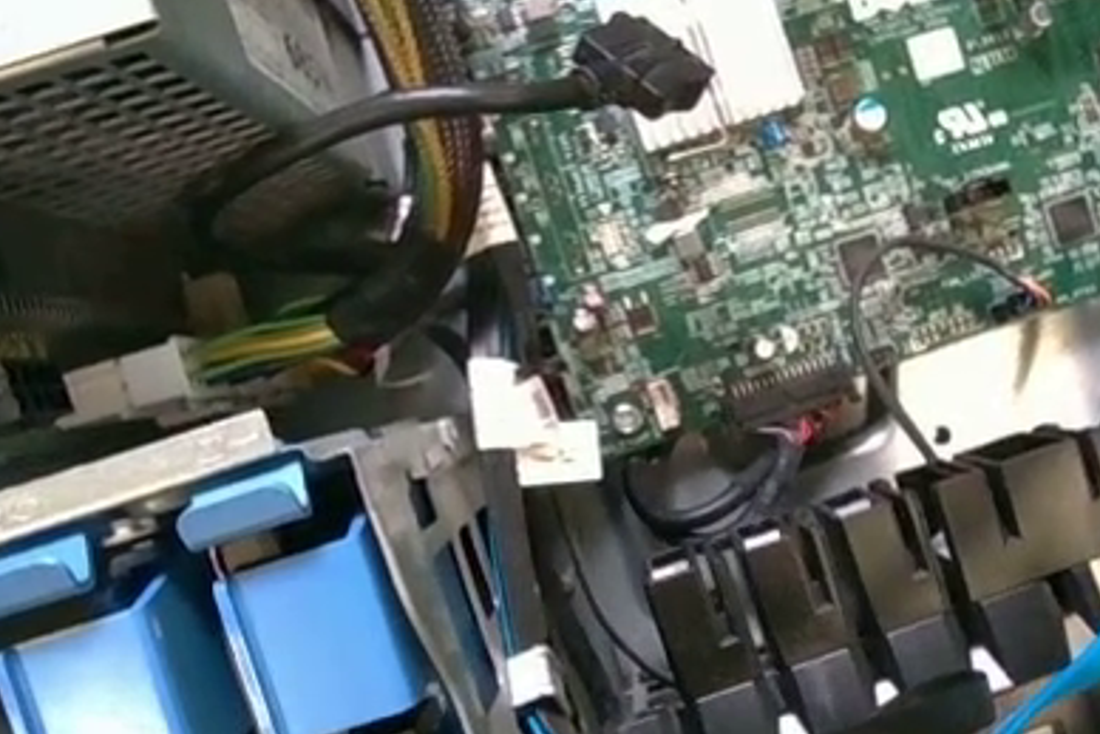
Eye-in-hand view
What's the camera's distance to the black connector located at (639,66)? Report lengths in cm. approx. 22.2 centimeters
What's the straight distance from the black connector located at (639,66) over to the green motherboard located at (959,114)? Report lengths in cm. approx. 11.3 centimeters
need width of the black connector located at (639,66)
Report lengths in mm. approx. 25 millimeters
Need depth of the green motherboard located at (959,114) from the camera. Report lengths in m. approx. 0.299 meters
